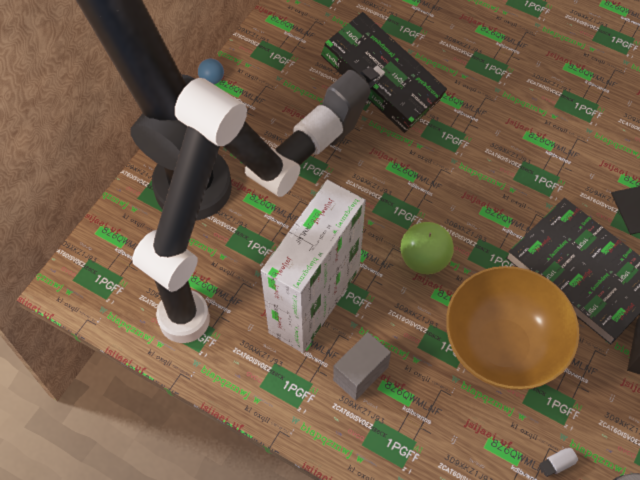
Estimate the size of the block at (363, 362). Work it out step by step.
Physical size ~ 8.1 cm
Opposite edges: (341, 386), (382, 344)
Size in the image = sqrt((382 - 341)**2 + (386 - 344)**2) = 59 px
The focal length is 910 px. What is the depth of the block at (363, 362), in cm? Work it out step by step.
Distance from the camera = focal length * physical size / size in the image = 910 * 8.1 / 59 = 124.9 cm
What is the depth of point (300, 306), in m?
1.148
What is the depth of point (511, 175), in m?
1.432
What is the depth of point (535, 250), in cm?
134.3
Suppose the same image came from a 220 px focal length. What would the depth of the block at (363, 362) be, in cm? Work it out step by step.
Distance from the camera = focal length * physical size / size in the image = 220 * 8.1 / 59 = 30.2 cm
